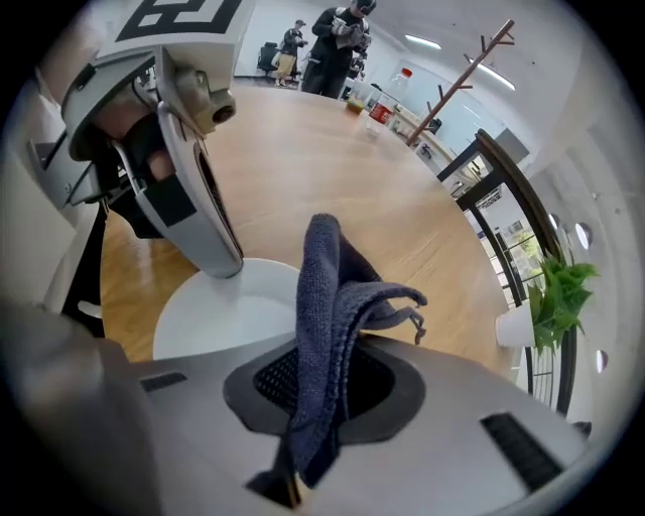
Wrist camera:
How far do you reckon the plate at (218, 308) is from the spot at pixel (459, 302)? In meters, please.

approx 0.326m

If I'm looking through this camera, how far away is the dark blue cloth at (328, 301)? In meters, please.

Roughly 0.081m from the viewpoint.

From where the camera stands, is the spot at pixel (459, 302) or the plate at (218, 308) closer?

It looks like the plate at (218, 308) is nearer.

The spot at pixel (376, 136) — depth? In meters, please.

About 0.377m.

